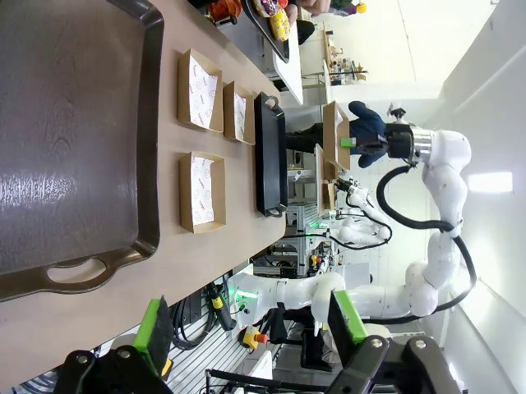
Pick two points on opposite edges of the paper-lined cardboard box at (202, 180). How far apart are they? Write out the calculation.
Actual size ≈ 15.7 cm
Endpoints: (202, 153), (202, 232)
Size in the image = 232 - 153 = 79 px
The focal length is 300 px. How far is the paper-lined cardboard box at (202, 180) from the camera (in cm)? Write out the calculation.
Depth = focal length · actual size / size in the image = 300 · 15.7 / 79 = 59.6 cm
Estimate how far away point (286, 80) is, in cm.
133.6
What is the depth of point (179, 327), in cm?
71.0
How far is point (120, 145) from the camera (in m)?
0.366
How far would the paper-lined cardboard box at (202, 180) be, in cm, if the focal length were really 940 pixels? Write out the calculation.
Depth = focal length · actual size / size in the image = 940 · 15.7 / 79 = 186.8 cm
